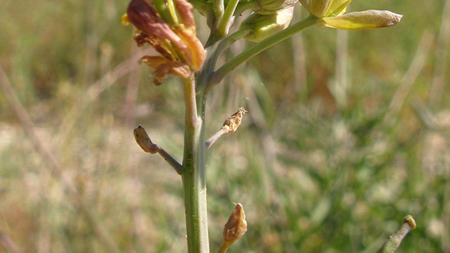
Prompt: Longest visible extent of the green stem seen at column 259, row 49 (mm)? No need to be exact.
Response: 15 mm

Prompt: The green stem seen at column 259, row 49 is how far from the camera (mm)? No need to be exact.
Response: 100 mm

